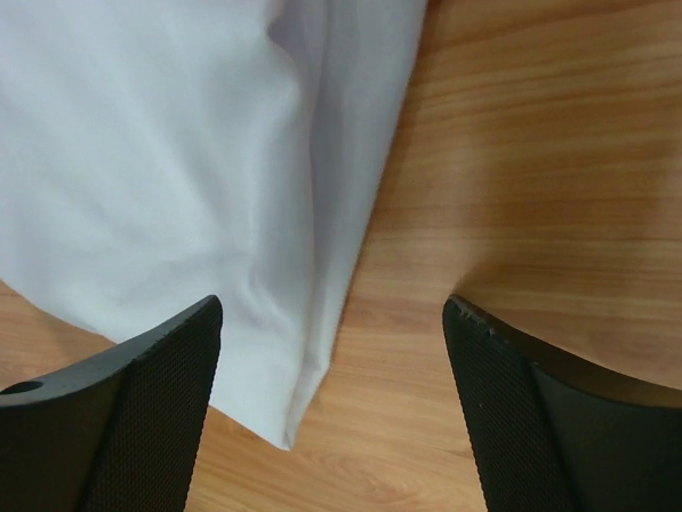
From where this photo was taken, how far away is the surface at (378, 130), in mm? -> 132 millimeters
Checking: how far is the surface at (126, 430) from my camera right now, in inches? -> 3.4 inches
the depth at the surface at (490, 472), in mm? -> 116 millimeters
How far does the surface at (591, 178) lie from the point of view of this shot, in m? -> 0.115 meters
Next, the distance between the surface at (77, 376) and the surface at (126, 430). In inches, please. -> 0.6 inches
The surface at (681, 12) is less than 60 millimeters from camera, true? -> no
